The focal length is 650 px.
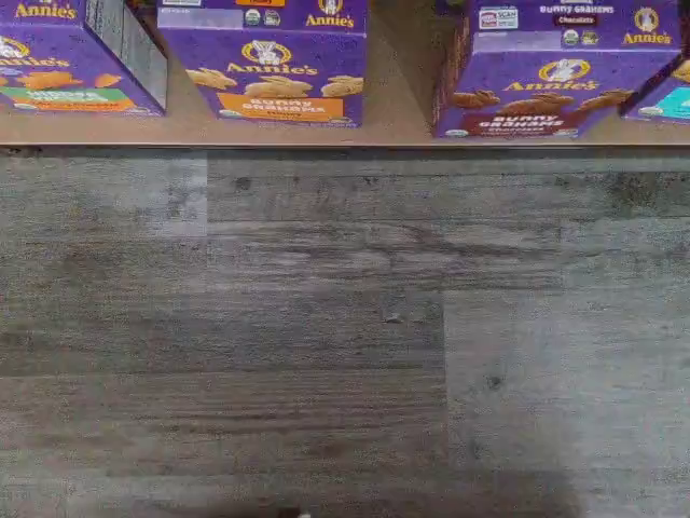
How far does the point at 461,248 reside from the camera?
2.247ft

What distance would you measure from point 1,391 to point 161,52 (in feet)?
1.24

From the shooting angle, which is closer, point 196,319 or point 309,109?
point 309,109

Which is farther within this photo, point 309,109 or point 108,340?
point 108,340

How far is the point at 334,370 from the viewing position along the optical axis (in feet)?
2.21

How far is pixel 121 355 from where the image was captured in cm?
67.2

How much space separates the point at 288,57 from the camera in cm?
46.2

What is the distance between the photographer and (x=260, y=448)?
26.18 inches

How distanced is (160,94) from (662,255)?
0.53m

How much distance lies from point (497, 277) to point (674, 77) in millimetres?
250

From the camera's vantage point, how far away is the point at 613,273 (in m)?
0.68

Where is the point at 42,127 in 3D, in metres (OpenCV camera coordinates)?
(-0.295, -0.135, 0.619)

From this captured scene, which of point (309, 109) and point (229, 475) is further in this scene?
point (229, 475)

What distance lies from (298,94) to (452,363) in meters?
0.32

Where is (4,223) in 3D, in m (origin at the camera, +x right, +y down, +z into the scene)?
(-0.365, -0.049, 0.683)

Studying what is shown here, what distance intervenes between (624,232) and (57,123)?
0.58m

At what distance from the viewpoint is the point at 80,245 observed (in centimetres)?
68.2

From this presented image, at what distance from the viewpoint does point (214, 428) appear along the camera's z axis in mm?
667

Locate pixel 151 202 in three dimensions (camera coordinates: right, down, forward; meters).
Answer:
(-0.214, -0.072, 0.687)

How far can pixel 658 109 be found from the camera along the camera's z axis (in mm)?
596

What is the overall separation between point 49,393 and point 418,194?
0.43 m
